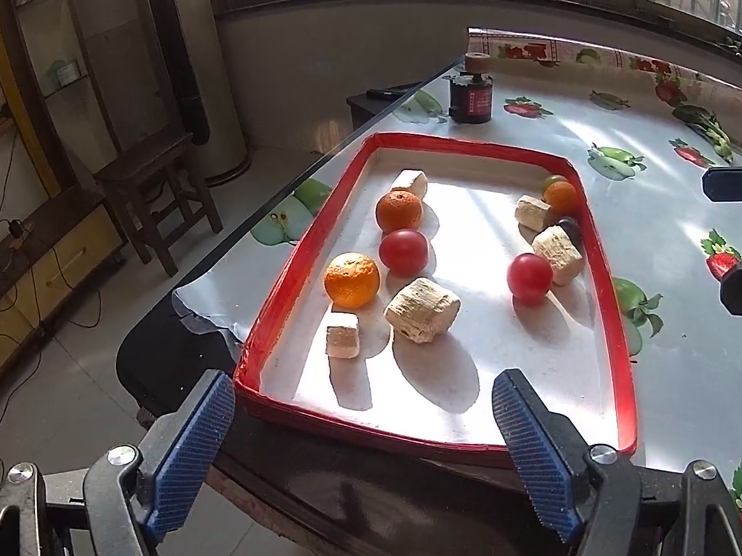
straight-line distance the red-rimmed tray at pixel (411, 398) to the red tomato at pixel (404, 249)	4 inches
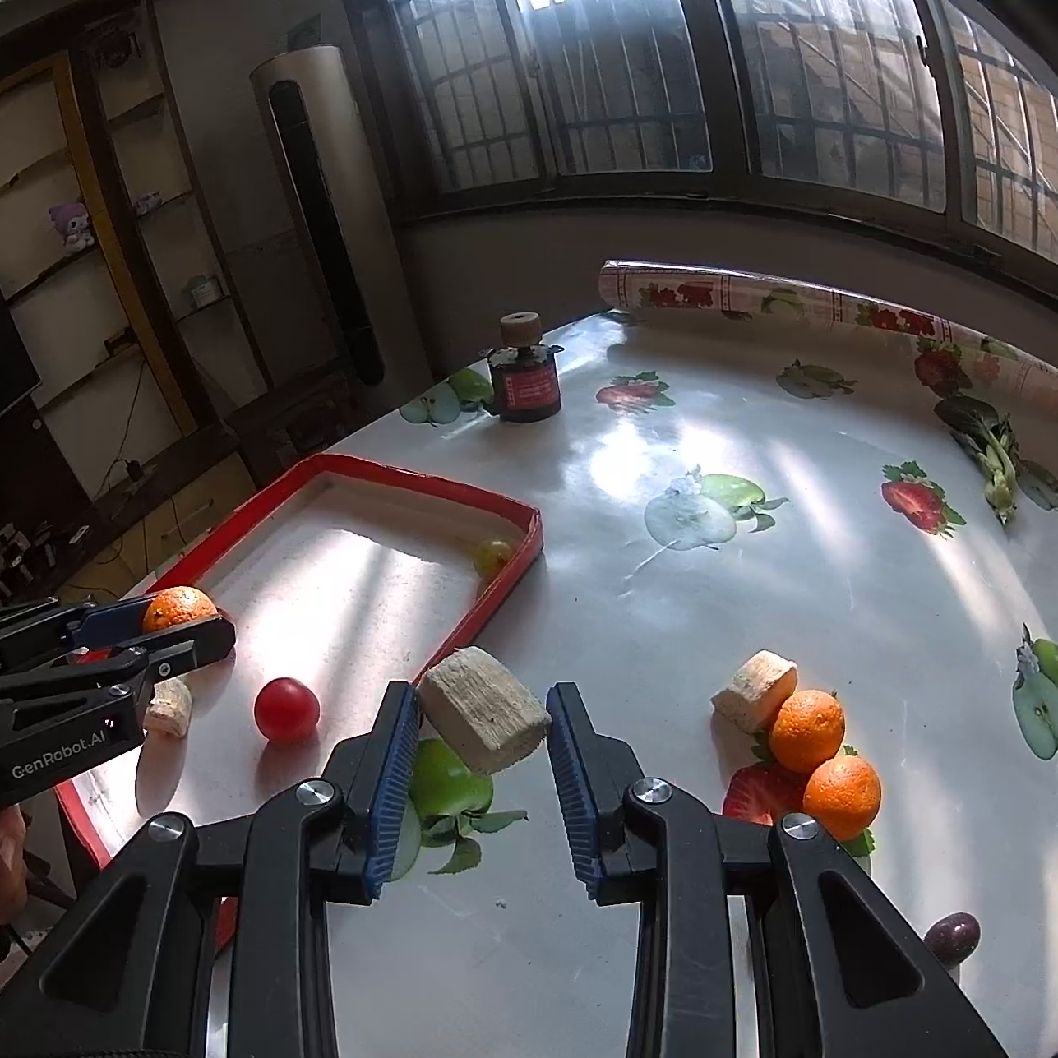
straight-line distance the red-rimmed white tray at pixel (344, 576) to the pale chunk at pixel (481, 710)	9 inches
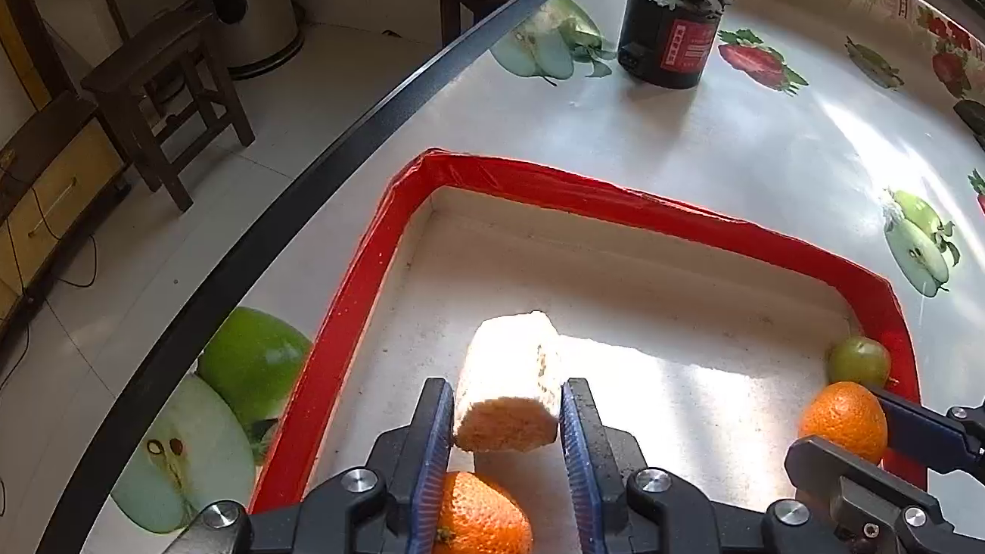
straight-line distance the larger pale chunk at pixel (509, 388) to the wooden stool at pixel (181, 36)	52 inches
